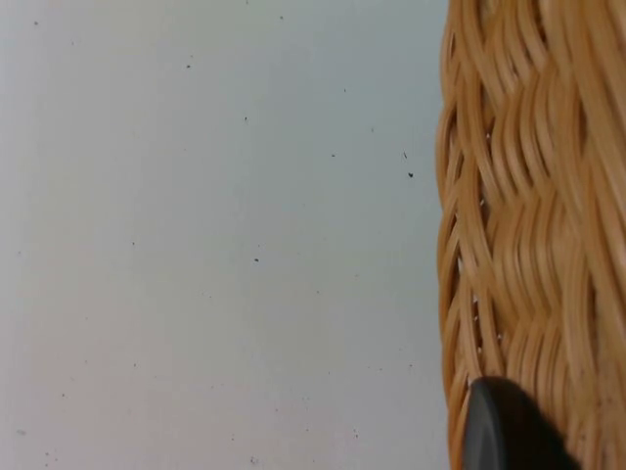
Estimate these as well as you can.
The estimated depth of the point at (478, 233) from the camera is 120 millimetres.
The camera sees the point at (108, 274) at a depth of 243 millimetres.
From where the picture was taken, the point at (460, 381) is about 130 millimetres away.
Straight-line distance, the point at (143, 198) to the point at (85, 45): 71 millimetres.
In camera coordinates, the point at (143, 198) has a depth of 256 millimetres.
The Euclidean distance from the point at (285, 359) to the point at (478, 233) measures 162 millimetres.
The point at (170, 234) sits 258 millimetres from the camera.
The point at (285, 359) has a depth from the camera of 266 millimetres.
